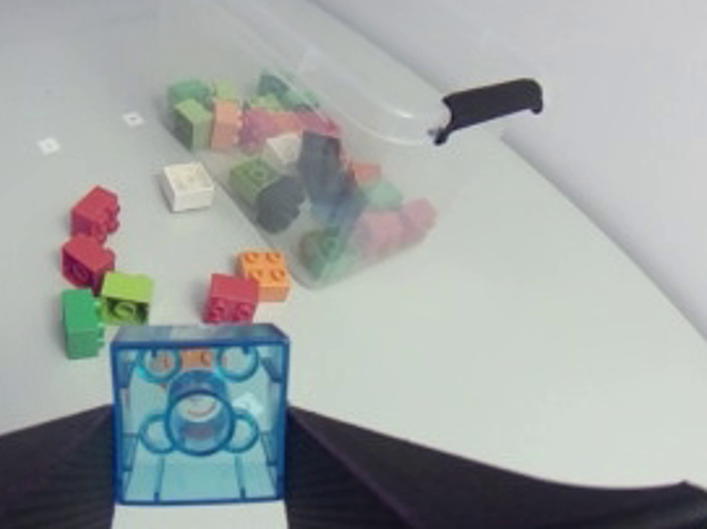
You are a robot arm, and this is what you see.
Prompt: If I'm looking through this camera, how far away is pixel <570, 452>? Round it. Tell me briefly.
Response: Looking through the camera, pixel <570, 452> is about 0.41 m away.

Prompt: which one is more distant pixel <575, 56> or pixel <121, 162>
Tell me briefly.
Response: Of the pair pixel <575, 56> and pixel <121, 162>, the one farther out is pixel <575, 56>.

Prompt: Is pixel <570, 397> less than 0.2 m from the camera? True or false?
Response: false

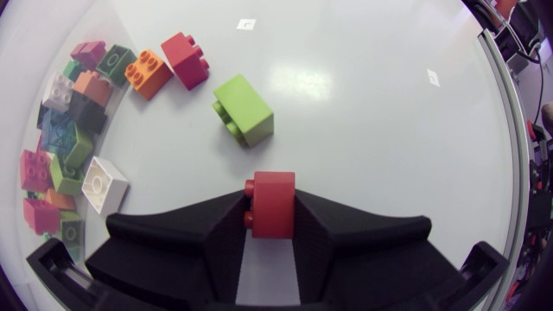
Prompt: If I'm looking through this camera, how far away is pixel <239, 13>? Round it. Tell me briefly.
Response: Looking through the camera, pixel <239, 13> is about 0.16 m away.

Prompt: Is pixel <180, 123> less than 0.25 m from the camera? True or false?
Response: true

